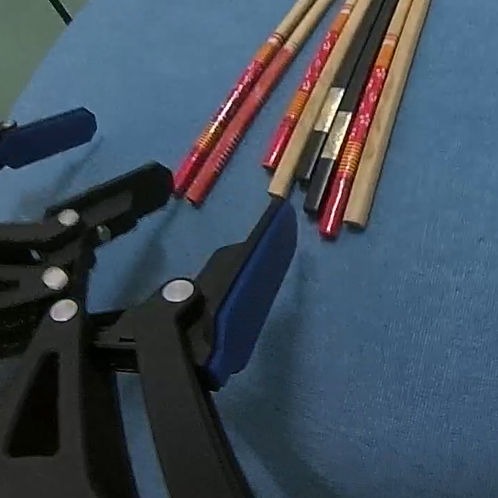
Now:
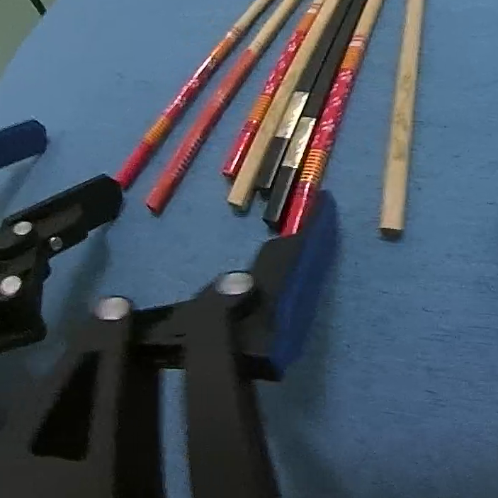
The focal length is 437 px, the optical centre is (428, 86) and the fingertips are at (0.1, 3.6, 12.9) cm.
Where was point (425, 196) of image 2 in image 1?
[457, 185]
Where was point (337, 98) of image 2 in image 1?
[373, 93]
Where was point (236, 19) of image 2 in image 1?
[279, 21]
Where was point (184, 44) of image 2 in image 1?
[221, 44]
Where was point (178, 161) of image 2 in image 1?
[218, 155]
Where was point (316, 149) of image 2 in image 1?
[353, 141]
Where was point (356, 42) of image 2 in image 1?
[389, 40]
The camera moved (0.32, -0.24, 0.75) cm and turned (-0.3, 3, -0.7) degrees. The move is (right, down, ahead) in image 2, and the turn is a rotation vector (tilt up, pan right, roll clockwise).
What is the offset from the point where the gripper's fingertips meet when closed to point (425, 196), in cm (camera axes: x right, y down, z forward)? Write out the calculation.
In image 1: (457, 185)
Lens distortion: small
Corrected for the turn = (457, 185) rotated by (0.3, -3, 0.7) degrees = (433, 183)
Shift in y = 183 - 196 = -13 px
Pixels from centre = 183 - 86 = 97 px
Depth = (focal length * move down - pixels from centre * move ahead) / shift = (437 * (-0.24) - 97 * 0.75) / (-13) = (-104.88 - 72.75) / (-13) = -177.63 / (-13) = 13.7 cm
Right of the camera = (x - centre x) * depth / focal length = (425 - 428) * 13.7 / 437 = -0.1 cm
Down from the camera = (y - centre y) * depth / focal length = (196 - 86) * 13.7 / 437 = 3.4 cm
From the fingertips = (right, down, depth) - fingertips = (-0.1, 3.4, 13.7) - (0.1, 3.6, 12.9) = (-0.2, -0.2, 0.8) cm
Between the fingers? maybe
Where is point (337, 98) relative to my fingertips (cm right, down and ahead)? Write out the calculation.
In image 1: (373, 93)
Lens distortion: too large to triangulate
Estimated depth ≈ 15.4 cm
Right of the camera = (x - centre x) * depth / focal length = (337 - 428) * 15.4 / 437 = -3.2 cm
Down from the camera = (y - centre y) * depth / focal length = (98 - 86) * 15.4 / 437 = 0.4 cm
From the fingertips = (right, down, depth) - fingertips = (-3.2, 0.4, 15.4) - (0.1, 3.6, 12.9) = (-3.3, -3.2, 2.5) cm
Between the fingers? no
